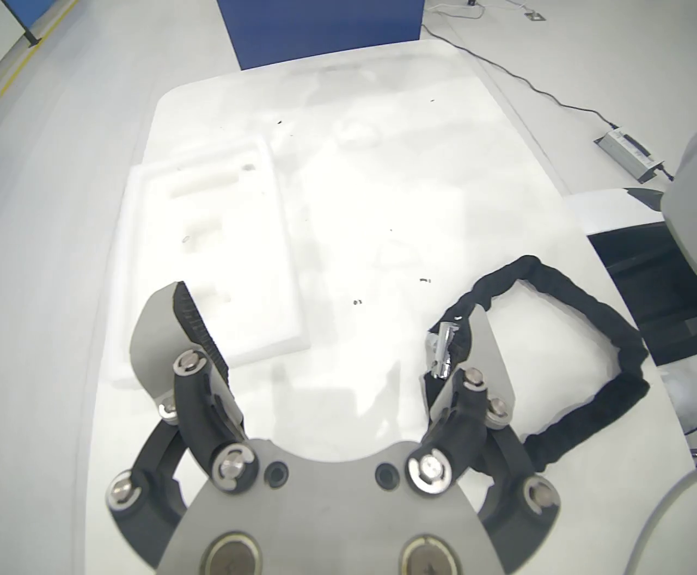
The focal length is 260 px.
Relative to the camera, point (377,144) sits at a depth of 15.3 inches.
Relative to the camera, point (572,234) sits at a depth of 11.7 inches.
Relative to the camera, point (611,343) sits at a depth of 9.6 inches.
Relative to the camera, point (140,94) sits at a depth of 62.0 inches.
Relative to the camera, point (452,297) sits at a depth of 11.1 inches.
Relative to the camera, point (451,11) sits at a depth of 67.0 inches.
